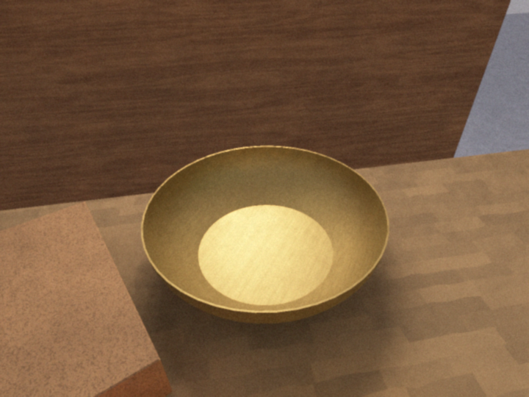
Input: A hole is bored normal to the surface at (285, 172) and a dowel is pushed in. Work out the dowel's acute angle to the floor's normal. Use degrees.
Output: 53
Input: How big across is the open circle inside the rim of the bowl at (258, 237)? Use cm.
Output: 18.4
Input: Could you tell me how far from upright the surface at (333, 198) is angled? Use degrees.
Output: 45
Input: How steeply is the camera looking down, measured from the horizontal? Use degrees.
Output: 39
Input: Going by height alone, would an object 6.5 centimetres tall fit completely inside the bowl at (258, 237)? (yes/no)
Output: No
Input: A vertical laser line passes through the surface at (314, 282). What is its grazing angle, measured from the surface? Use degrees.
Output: 89
